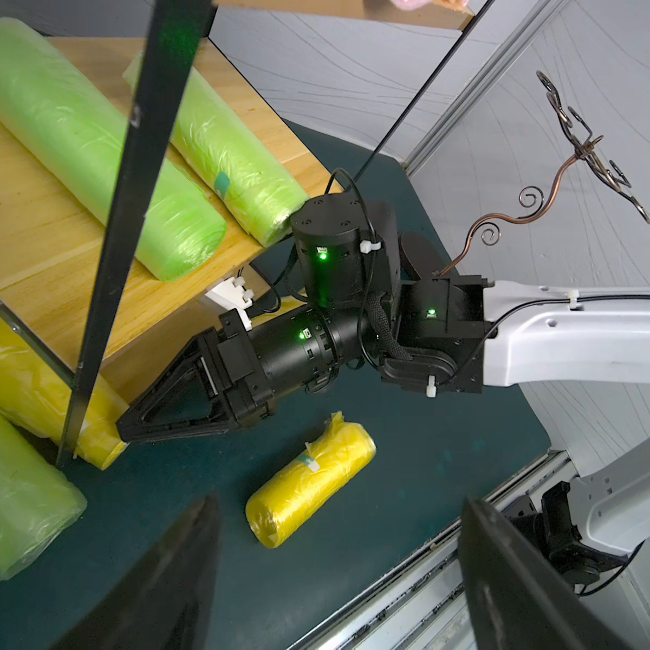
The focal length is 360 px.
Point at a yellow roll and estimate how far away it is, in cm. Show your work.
Pixel: (288, 499)
Edges: (290, 463), (327, 499)
Size in pixels = √((327 − 290)² + (499 − 463)²) = 52 px
Physical size ≈ 4.7 cm
Depth = focal length × physical size ÷ size in pixels = 360 × 4.7 ÷ 52 = 32.5 cm
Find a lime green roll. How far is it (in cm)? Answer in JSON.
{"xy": [3, 499], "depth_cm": 22.1}
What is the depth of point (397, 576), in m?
0.40
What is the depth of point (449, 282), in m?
0.27
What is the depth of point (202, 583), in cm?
8.3
